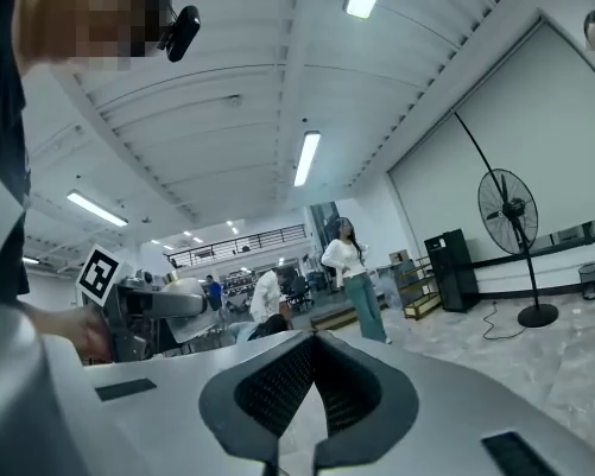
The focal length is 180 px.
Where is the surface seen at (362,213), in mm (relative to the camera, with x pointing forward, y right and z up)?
(4239, 1612, 630)

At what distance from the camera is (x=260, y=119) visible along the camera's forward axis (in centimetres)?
190.3

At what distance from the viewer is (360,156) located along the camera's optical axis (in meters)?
3.137

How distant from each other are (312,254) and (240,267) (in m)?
2.049

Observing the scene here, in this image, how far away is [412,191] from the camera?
9.242 ft

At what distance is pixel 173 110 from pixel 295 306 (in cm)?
451.7

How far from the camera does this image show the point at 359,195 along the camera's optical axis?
4.196 m

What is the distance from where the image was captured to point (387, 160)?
2.950 metres

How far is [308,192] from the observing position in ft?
13.574

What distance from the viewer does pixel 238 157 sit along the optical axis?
96.41 inches

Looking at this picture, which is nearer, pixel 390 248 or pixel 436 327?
pixel 436 327

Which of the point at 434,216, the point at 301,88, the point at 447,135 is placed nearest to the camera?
the point at 301,88

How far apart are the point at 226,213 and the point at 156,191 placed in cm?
168.7

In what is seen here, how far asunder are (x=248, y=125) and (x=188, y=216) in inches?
91.92

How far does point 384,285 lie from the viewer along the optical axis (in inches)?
121.04

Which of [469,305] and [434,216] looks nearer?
[469,305]

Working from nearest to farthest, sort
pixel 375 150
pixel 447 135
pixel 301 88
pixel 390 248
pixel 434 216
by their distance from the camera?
pixel 301 88 → pixel 447 135 → pixel 434 216 → pixel 375 150 → pixel 390 248

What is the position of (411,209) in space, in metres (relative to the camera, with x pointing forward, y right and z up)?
(2.941, 2.115, 0.552)

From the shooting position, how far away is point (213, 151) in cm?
217.3

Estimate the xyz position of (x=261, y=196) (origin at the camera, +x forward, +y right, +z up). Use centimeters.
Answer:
(382.5, -77.5, 89.8)

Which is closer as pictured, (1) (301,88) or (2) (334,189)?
(1) (301,88)

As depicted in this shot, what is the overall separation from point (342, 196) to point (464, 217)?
279.2 centimetres

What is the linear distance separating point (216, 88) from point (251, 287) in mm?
4458
